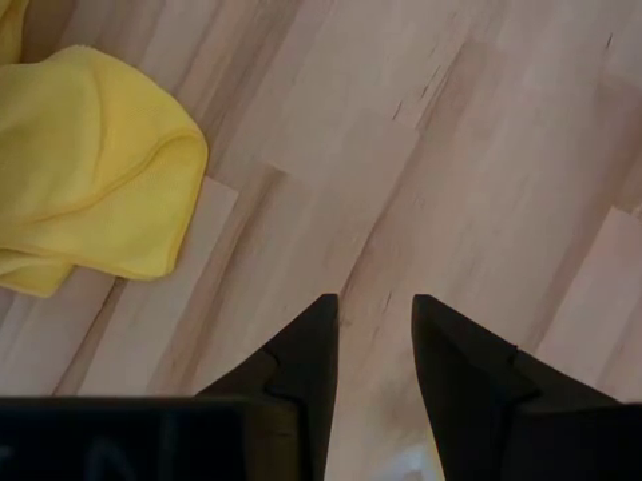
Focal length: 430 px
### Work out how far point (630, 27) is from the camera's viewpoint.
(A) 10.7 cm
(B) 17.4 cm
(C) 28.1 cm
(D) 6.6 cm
(C) 28.1 cm

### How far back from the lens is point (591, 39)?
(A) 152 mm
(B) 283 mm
(B) 283 mm

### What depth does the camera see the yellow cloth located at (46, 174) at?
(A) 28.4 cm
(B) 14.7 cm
(A) 28.4 cm

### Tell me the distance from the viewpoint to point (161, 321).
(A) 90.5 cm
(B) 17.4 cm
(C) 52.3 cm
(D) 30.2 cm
(D) 30.2 cm

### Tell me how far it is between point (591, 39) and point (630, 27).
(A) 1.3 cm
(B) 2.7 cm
(B) 2.7 cm

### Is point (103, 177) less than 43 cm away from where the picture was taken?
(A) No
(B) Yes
(B) Yes

